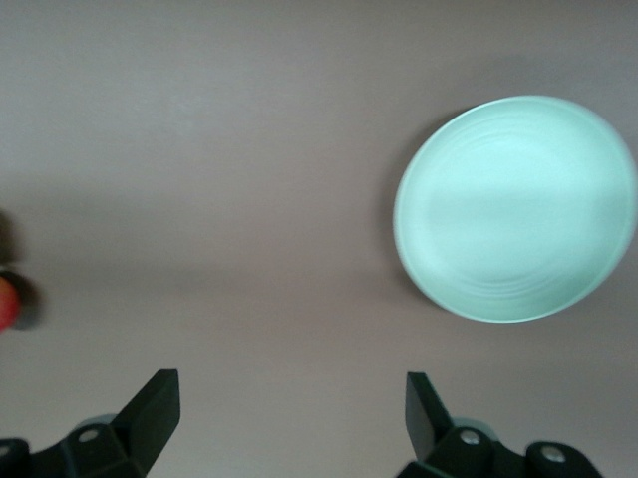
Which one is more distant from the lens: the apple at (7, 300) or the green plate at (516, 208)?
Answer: apple
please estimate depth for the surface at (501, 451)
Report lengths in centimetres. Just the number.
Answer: 10.4
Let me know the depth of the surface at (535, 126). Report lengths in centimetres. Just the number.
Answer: 37.1
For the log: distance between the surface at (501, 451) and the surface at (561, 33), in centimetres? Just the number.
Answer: 39.5
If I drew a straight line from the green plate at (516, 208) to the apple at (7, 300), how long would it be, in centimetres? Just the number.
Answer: 58.4
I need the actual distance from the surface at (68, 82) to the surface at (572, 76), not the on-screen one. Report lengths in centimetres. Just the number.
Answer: 51.4
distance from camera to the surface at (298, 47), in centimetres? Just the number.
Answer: 38.1
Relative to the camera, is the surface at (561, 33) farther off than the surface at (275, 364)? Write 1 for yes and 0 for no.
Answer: 0
